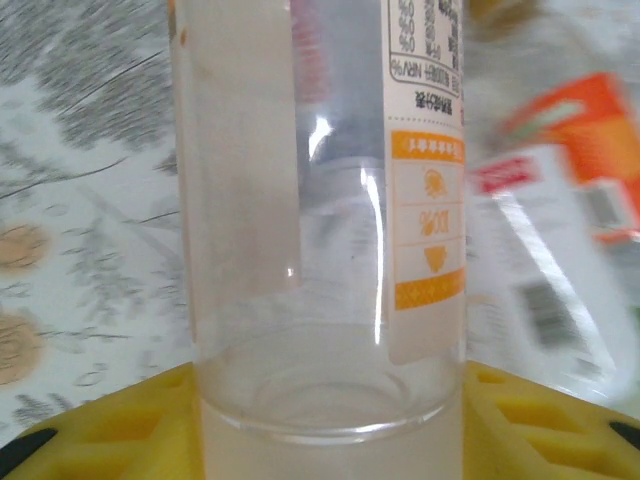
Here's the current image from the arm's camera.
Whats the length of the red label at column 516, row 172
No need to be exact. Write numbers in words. Two centimetres
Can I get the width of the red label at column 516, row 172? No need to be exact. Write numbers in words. One centimetre
